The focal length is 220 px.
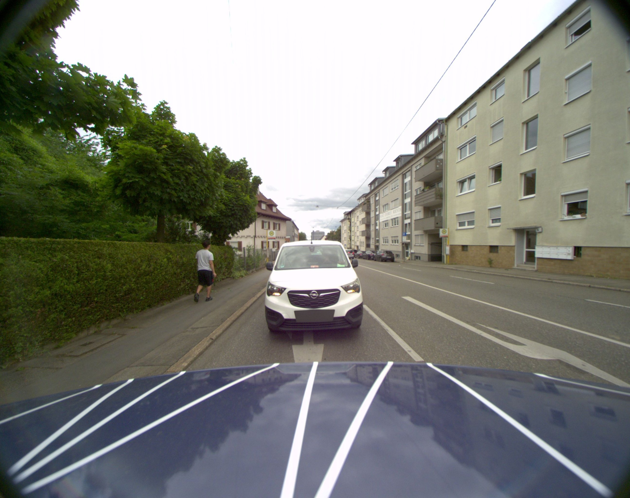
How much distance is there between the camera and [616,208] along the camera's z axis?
30.6ft

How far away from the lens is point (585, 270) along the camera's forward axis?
1044 cm

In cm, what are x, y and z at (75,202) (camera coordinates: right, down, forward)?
(-846, -170, 777)

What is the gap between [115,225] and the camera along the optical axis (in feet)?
30.6

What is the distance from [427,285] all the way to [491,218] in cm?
1091

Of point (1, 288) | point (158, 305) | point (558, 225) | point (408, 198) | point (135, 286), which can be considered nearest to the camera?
point (1, 288)

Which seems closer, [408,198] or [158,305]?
[158,305]

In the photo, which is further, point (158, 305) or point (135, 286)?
point (158, 305)

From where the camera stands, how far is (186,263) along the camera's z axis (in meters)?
6.48

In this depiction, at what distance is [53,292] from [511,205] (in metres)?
19.9

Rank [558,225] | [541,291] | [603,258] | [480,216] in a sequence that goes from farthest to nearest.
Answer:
[480,216] > [558,225] > [603,258] > [541,291]

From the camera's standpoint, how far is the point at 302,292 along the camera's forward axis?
360 cm

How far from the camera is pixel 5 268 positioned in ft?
9.07

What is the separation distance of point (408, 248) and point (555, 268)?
62.0 feet

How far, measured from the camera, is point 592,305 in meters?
6.15

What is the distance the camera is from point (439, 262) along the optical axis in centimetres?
2348

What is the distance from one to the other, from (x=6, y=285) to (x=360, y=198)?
58.2 meters

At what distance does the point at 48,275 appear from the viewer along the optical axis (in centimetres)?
312

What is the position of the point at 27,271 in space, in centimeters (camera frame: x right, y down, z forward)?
(-381, 26, 292)

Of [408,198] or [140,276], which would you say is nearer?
[140,276]

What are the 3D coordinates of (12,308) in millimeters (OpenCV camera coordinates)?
(-3756, 702, 2736)

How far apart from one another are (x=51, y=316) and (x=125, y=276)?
50.8 inches

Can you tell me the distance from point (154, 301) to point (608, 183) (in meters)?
17.5
